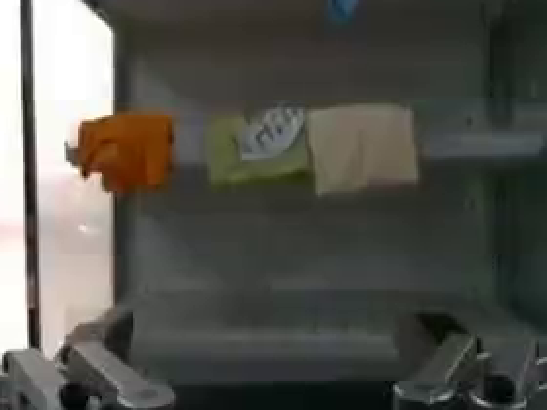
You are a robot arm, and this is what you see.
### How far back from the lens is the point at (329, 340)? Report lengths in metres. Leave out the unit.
1.190

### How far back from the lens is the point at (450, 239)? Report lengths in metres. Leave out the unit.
1.529

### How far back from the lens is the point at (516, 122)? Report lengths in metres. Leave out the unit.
1.357

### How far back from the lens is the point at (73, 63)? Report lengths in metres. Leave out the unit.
1.827

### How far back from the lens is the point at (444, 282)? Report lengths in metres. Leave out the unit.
1.535

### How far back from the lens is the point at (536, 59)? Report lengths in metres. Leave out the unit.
1.213

